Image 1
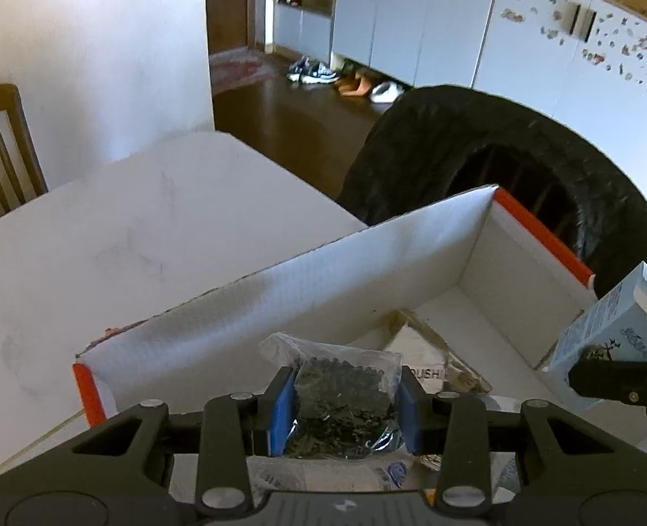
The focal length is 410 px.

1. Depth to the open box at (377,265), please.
25.2 cm from the camera.
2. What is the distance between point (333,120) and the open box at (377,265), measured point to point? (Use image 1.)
Estimated: 199.6 cm.
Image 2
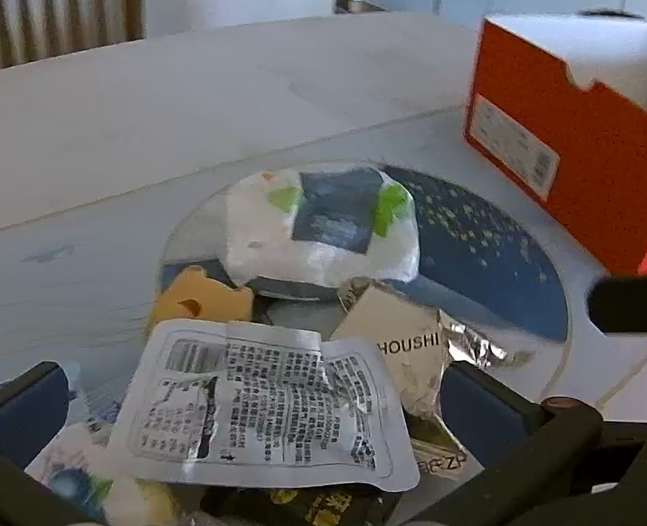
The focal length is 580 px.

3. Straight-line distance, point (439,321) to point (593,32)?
About 38.6 cm, straight-line.
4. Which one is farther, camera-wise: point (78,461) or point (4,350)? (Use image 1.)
Point (4,350) is the farther one.
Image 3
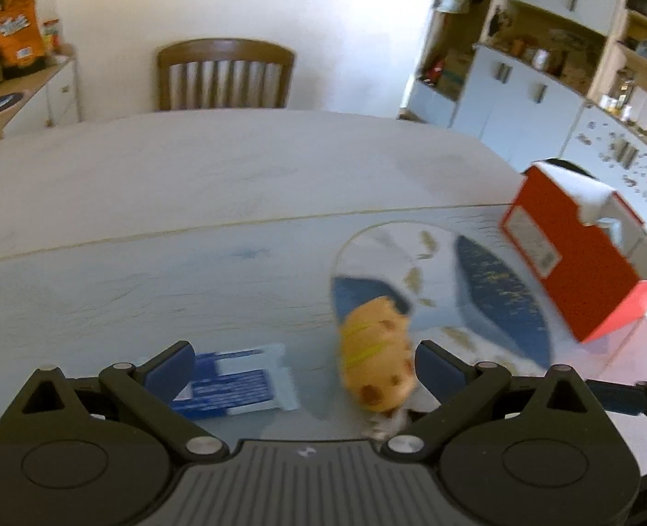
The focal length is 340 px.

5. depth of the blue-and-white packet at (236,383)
Close to 20.1 cm.
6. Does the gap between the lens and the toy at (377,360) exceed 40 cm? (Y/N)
N.
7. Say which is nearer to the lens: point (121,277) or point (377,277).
Point (121,277) is closer to the camera.
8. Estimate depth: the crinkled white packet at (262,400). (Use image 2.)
Estimated at 21.0 cm.
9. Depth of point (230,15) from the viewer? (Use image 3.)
Looks like 87.9 cm.
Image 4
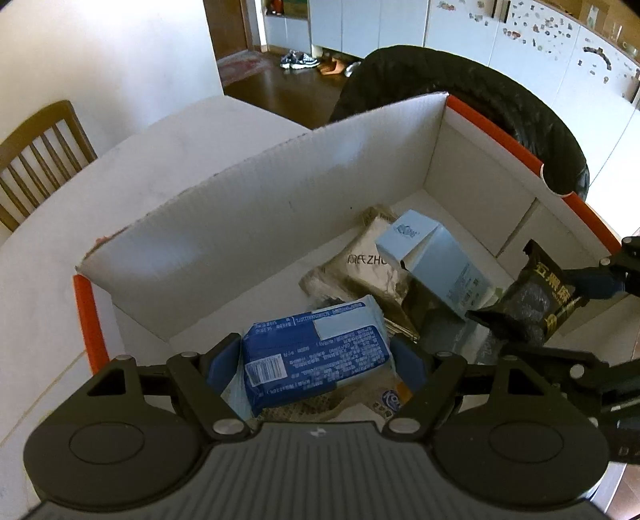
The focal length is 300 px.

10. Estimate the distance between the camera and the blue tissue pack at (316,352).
13.7 cm or so.
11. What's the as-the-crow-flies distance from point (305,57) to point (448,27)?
I get 125.8 cm.
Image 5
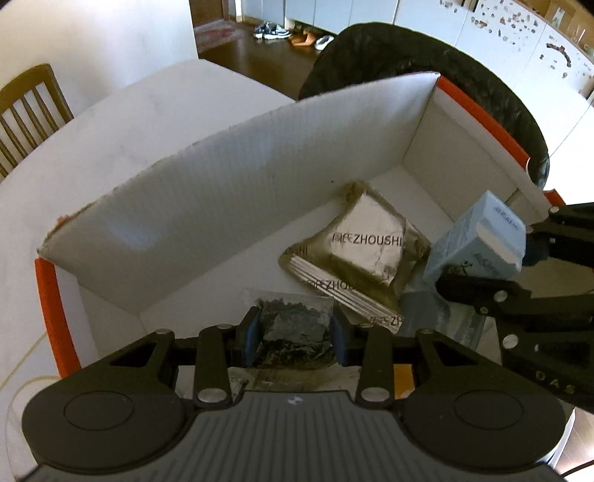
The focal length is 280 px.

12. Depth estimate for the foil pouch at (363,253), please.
Around 17.4 cm.
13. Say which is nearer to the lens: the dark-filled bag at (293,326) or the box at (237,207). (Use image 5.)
The dark-filled bag is closer to the camera.
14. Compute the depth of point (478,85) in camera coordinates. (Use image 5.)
The depth is 34.0 cm.
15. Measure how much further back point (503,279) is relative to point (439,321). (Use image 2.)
Point (503,279) is farther by 9.5 cm.
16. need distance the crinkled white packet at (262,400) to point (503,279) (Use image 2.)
Close to 20.0 cm.
